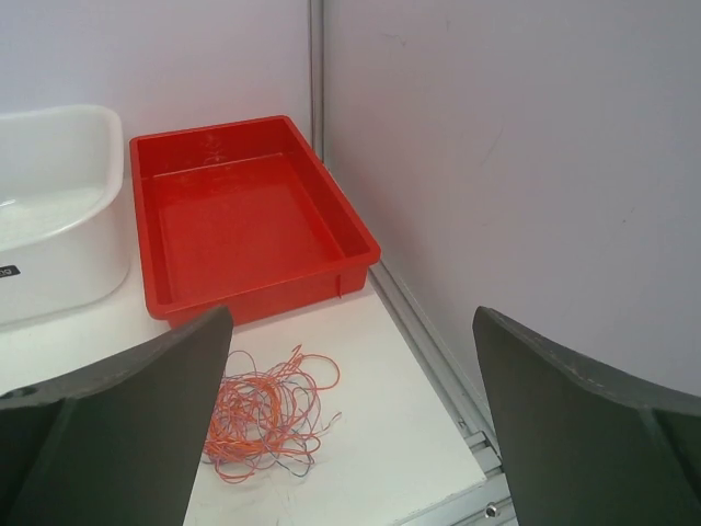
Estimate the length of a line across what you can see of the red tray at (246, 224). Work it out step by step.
True size ≈ 30.4 cm
Opposite edges: (140, 237), (351, 206)
Apparent size = sqrt((351 - 140)^2 + (237 - 206)^2) = 213 px
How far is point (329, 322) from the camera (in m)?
0.588
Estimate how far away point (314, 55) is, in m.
0.795
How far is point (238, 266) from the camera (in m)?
0.646
